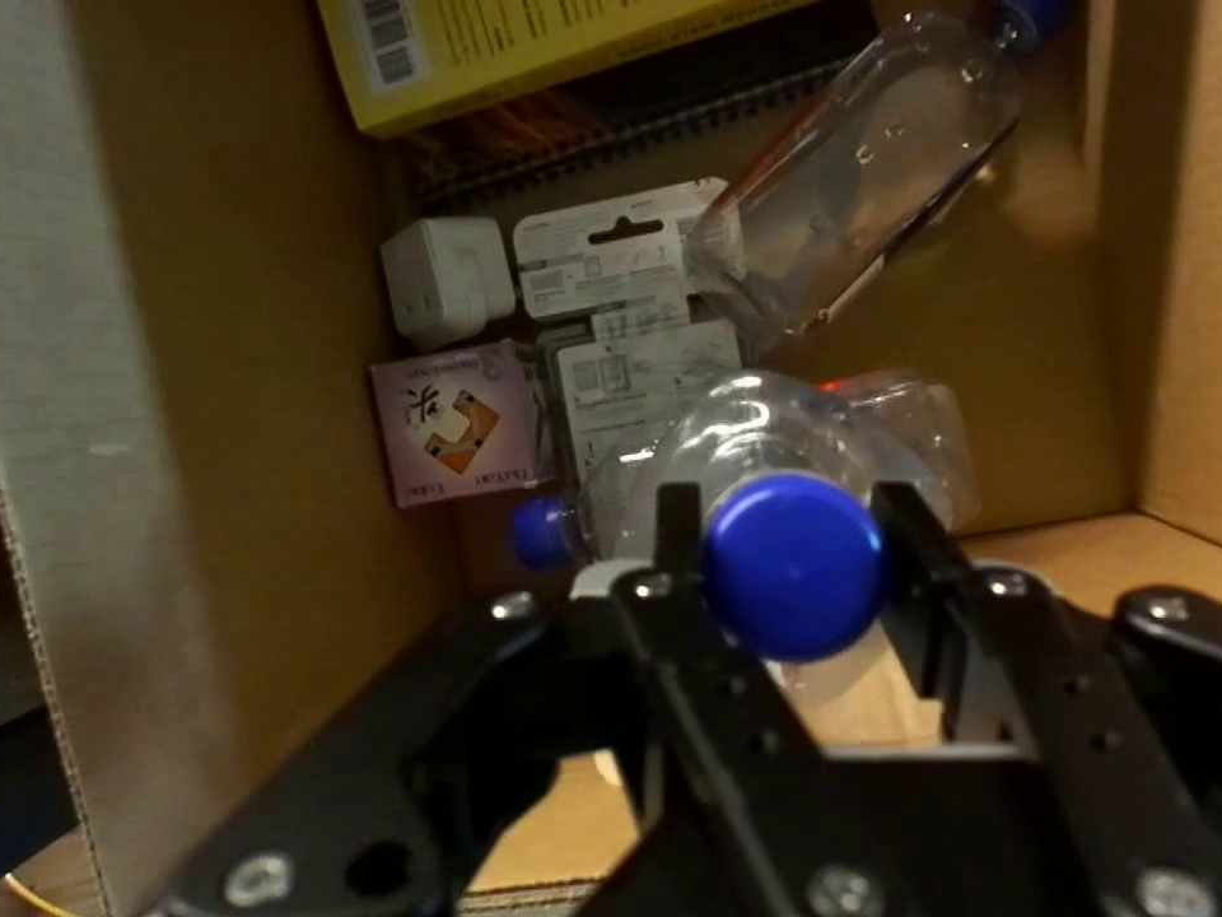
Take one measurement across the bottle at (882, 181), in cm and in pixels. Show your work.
True size: about 6.8 cm
Edge pixels: (808, 108), (926, 224)
Size in the image = sqrt((926 - 808)^2 + (224 - 108)^2) = 165 px
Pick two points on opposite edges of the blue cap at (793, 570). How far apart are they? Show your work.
True size: about 2.9 cm
Edge pixels: (793, 474), (793, 661)
Size in the image = 661 - 474 = 187 px
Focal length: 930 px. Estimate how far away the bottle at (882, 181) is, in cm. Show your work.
Depth = focal length * true size / size in the image = 930 * 6.8 / 165 = 38.3 cm
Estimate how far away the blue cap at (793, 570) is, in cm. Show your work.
Depth = focal length * true size / size in the image = 930 * 2.9 / 187 = 14.4 cm
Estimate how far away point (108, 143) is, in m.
0.26
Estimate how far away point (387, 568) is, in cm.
37.9
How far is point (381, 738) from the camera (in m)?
0.10
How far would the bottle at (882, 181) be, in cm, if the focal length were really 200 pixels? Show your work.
Depth = focal length * true size / size in the image = 200 * 6.8 / 165 = 8.2 cm
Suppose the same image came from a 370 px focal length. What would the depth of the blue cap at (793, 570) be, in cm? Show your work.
Depth = focal length * true size / size in the image = 370 * 2.9 / 187 = 5.7 cm
